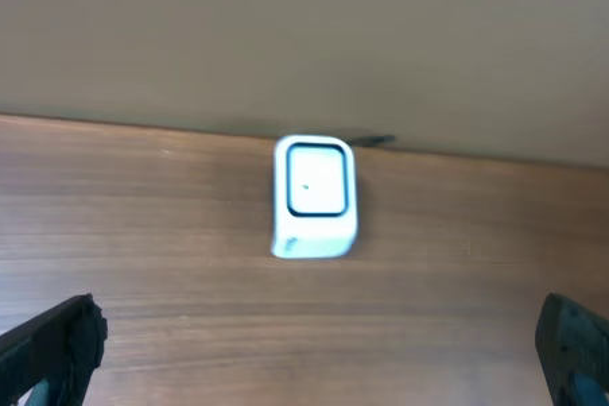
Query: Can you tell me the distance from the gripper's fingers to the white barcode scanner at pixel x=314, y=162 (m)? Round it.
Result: 0.40
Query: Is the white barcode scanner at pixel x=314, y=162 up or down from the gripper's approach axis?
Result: down
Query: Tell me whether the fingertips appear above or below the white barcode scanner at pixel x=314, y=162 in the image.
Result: below
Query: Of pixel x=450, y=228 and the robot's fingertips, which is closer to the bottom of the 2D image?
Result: the robot's fingertips
